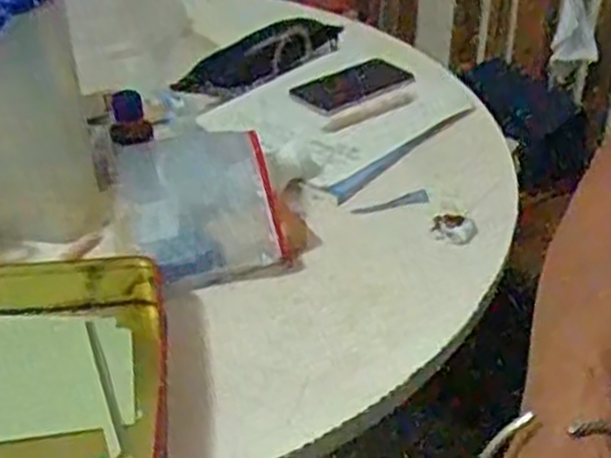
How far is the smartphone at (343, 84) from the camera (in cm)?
111.7
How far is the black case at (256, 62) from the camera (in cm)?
115.7
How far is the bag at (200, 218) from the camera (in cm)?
84.6
